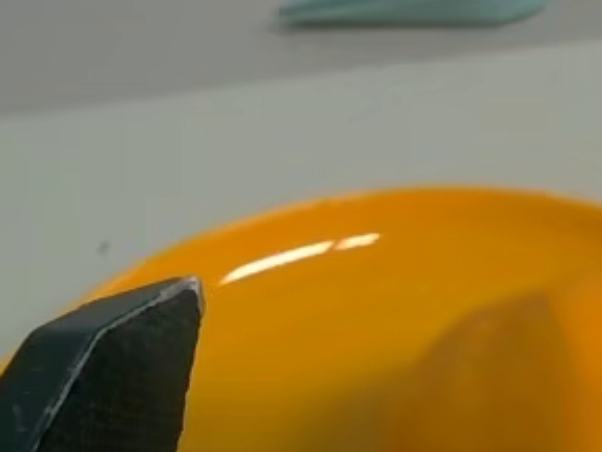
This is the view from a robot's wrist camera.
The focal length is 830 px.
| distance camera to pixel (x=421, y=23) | 14.7 inches |
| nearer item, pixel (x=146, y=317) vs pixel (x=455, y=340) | Pixel (x=146, y=317) |
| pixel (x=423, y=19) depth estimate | 14.6 inches |
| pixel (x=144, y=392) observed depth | 3.4 inches |
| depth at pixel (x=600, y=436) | 3.5 inches |
